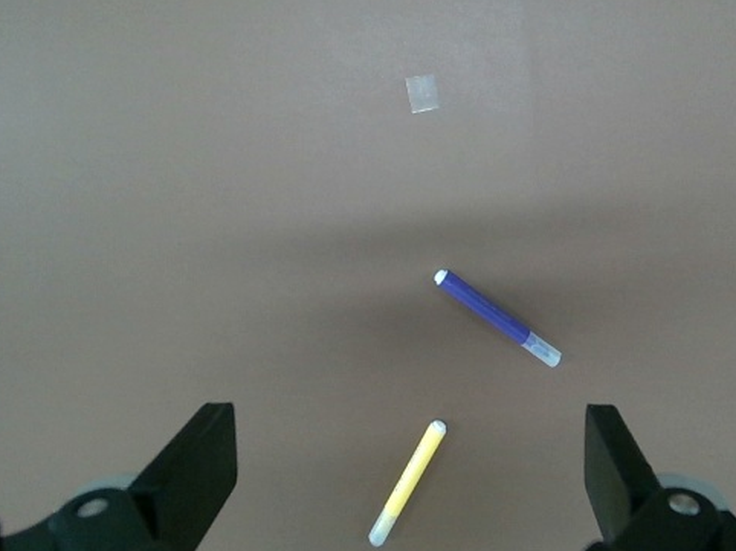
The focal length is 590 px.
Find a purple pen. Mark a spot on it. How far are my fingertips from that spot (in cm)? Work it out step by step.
Where the fingertips would meet: at (411, 418), depth ≈ 16.4 cm
Purple pen: at (446, 278), depth ≈ 51.5 cm
Ahead = object depth - fingertip depth = 51.5 - 16.4 = 35.1 cm
Right of the fingertips ≈ 0.8 cm
Down from the fingertips ≈ 1.1 cm
Distance = √(ahead² + right² + down²) = √(35.1² + 0.8² + 1.1²) = 35.1 cm
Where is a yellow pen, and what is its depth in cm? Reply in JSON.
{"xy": [432, 438], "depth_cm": 53.2}
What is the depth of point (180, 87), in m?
0.50
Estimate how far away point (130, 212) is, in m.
0.52
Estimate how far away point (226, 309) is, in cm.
52.9
